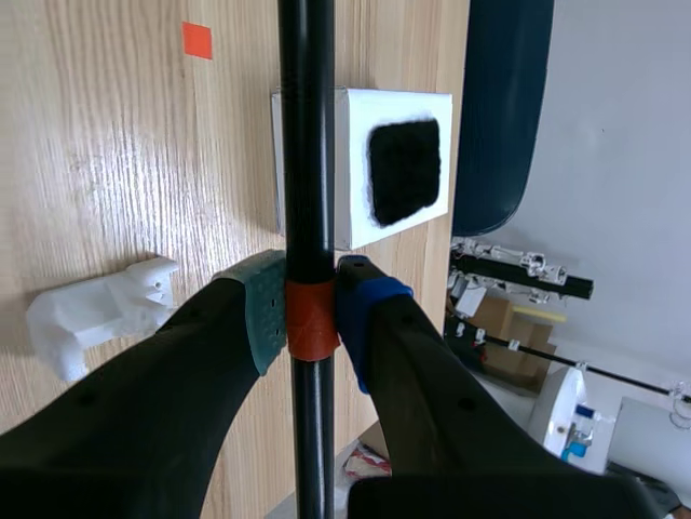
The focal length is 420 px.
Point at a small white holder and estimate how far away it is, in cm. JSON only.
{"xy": [72, 318], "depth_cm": 22.7}
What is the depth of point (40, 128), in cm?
21.7
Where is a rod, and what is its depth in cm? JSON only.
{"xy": [306, 21], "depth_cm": 9.3}
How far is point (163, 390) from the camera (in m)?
0.067
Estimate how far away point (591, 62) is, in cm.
131.4
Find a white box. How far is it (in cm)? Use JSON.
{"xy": [363, 110], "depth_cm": 29.1}
